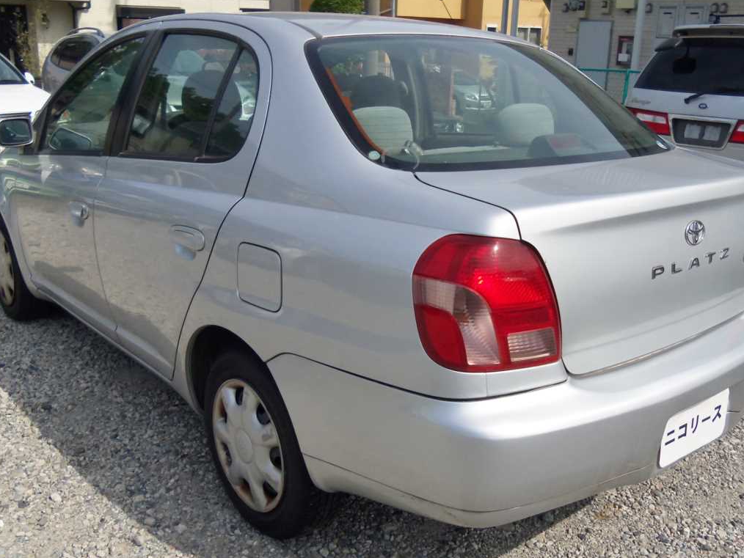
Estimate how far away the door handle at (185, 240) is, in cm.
223.3
